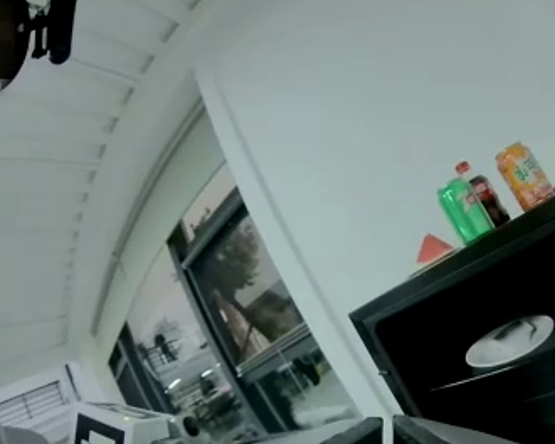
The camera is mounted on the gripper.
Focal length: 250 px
How far back from the lens is the red wedge seen at (429, 249)?
Options: 1.007 meters | 0.468 meters | 0.217 meters | 2.168 meters
Answer: 0.468 meters
From where the camera stands, is the point at (207, 121) or the point at (528, 113) closer?
Options: the point at (528, 113) | the point at (207, 121)
Answer: the point at (528, 113)
how far away is the point at (347, 89) from the camera in this shot
Options: 0.375 meters | 0.737 meters
Answer: 0.737 meters
